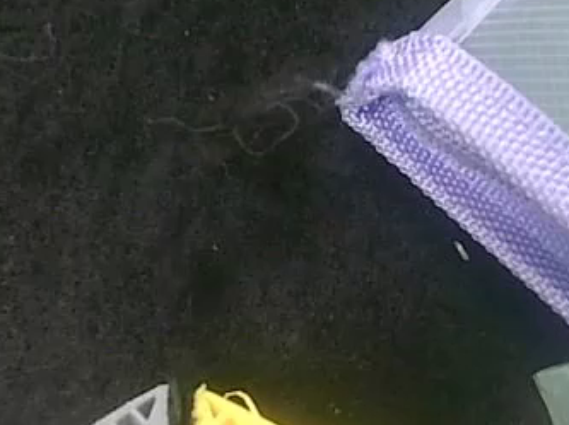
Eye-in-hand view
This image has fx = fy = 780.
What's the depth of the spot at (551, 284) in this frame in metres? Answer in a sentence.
The camera sees the spot at (551, 284) at a depth of 0.155m.
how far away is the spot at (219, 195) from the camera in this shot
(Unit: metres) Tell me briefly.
The spot at (219, 195) is at a depth of 0.170m.
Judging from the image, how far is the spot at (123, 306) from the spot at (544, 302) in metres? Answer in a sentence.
The distance of the spot at (123, 306) from the spot at (544, 302) is about 0.092m.
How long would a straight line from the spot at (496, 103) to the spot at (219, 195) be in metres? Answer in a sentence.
The spot at (219, 195) lies at a distance from the spot at (496, 103) of about 0.060m.
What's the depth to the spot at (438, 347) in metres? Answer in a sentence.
The image puts the spot at (438, 347) at a depth of 0.168m.
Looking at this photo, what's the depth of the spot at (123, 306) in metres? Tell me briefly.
The spot at (123, 306) appears at a camera distance of 0.164m.
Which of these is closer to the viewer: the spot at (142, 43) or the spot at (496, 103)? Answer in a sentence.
Weighing the spot at (142, 43) against the spot at (496, 103) for camera distance, the nearer is the spot at (496, 103).
